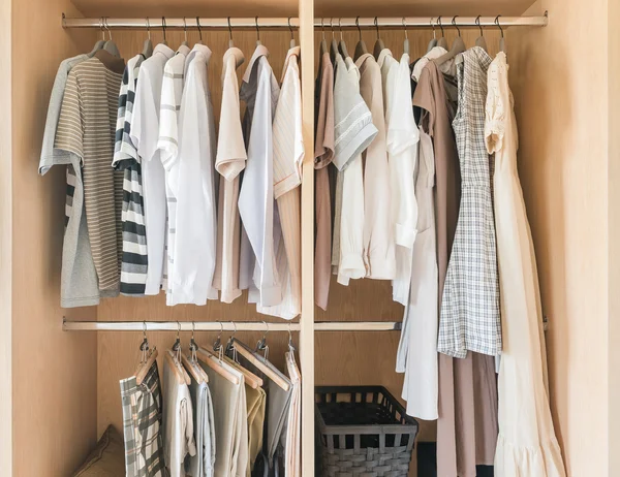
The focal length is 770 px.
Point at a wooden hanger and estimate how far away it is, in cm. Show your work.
Position in the image: (260, 364)
Endpoints: (234, 341), (288, 388)
Apparent size = √((288 − 234)² + (388 − 341)²) = 72 px
Real size ≈ 22.2 cm
Distance from the camera = focal length × real size / apparent size = 770 × 22.2 / 72 = 237.4 cm
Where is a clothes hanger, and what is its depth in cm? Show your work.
Position in the image: (145, 357)
Endpoints: (141, 383), (146, 322)
Apparent size = √((146 − 141)² + (383 − 322)²) = 61 px
Real size ≈ 18.5 cm
Distance from the camera = focal length × real size / apparent size = 770 × 18.5 / 61 = 233.5 cm
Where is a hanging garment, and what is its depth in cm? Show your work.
Position in the image: (471, 229)
Endpoints: (471, 350), (474, 46)
Apparent size = √((474 − 471)² + (350 − 46)²) = 304 px
Real size ≈ 88.0 cm
Distance from the camera = focal length × real size / apparent size = 770 × 88.0 / 304 = 222.9 cm
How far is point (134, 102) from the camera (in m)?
2.171
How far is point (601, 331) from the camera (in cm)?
205.7
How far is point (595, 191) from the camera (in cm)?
207.9
